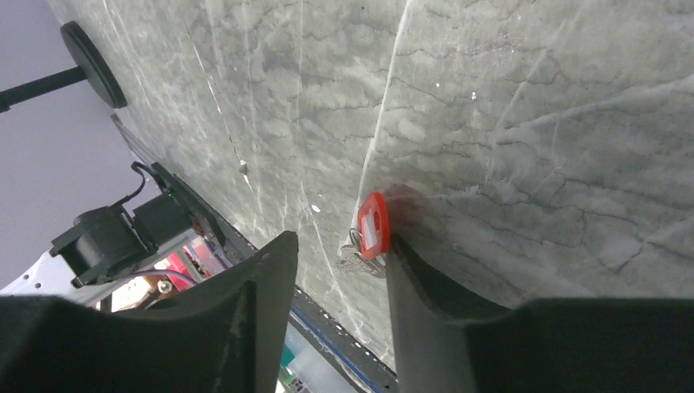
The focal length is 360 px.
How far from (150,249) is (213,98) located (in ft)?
1.068

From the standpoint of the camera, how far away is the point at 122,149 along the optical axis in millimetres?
702

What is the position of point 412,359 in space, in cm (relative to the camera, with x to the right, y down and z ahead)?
(1.4, 3.8, 8.1)

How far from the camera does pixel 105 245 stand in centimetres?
42.2

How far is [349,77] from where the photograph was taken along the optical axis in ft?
0.385

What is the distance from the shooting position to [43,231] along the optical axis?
657 millimetres

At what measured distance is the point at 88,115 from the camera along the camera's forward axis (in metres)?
0.638

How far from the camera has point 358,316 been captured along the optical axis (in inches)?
9.66

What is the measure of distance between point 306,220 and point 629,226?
166 mm

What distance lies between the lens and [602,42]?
63mm

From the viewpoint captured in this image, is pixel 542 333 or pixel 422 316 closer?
pixel 542 333

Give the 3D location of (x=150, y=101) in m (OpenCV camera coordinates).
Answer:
(-0.205, -0.095, 0.356)

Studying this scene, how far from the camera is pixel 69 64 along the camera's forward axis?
1.874 ft

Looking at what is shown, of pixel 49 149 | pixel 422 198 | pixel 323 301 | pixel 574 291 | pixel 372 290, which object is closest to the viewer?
pixel 574 291

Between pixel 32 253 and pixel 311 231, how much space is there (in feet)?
2.400

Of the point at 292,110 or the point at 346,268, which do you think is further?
the point at 346,268

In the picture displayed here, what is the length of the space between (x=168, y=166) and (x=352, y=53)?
0.474 meters

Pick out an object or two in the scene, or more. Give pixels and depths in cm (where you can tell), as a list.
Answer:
- grey marble table (532, 98): 7.7 cm
- small red plastic-tagged keyring (373, 225)
